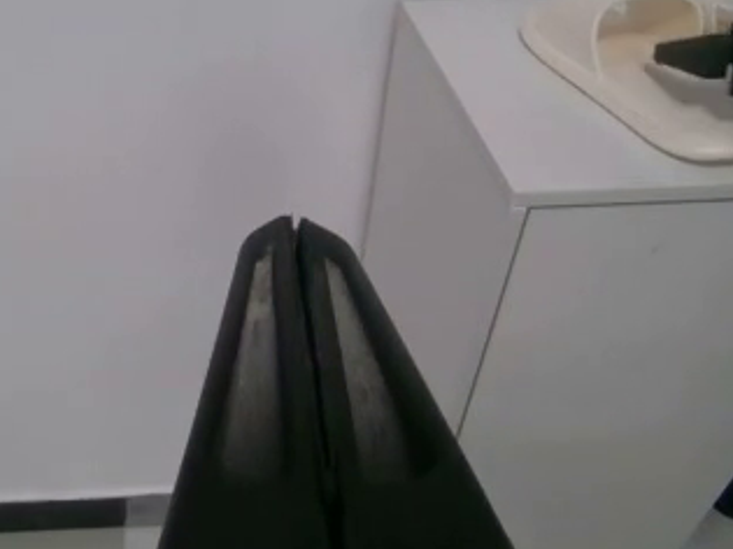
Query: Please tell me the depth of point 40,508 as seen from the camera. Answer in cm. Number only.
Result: 97.1
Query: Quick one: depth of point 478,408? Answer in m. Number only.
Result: 0.531
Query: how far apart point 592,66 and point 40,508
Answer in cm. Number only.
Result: 85.9
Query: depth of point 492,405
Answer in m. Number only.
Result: 0.533
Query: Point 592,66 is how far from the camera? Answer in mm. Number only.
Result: 523
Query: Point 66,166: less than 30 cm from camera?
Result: no
